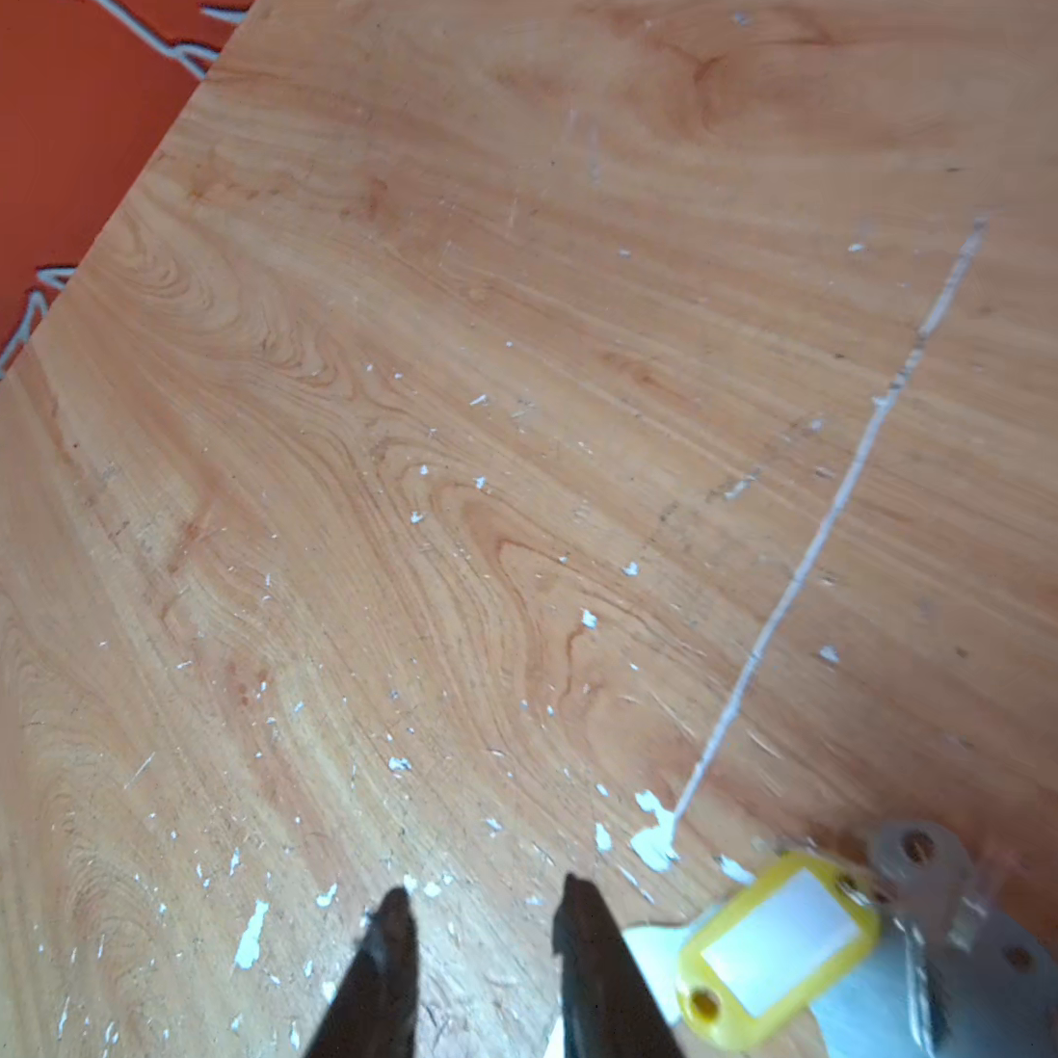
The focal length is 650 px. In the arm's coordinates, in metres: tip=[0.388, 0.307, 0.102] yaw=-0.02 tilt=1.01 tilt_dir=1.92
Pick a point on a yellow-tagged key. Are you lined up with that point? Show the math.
Yellow-tagged key: at (784, 940)
Spot straight below the gripper: (649, 898)
Error right in the image ≈ 0.030 m
Error up in the image ≈ -0.007 m
Image right, in the arm's axes = (cos(yaw), sin(yaw)) = (cos(-0.02), sin(-0.02)) = (1.000, -0.020)
Image up, in the arm's axes = (-sin(yaw), cos(yaw)) = (0.020, 1.000)
Move = error right × image right + error up × image up = 0.030 × (1.000, -0.020) + (-0.007) × (0.020, 1.000) = (0.030, -0.008) m
Target = tip + move = (0.388, 0.307) + (0.030, -0.008) = (0.418, 0.299) m
Distance to move = √(0.030² + (-0.008)²) = 0.031 m
Lined up (within 0.02 m)? 0.031 ≥ 0.02, so no
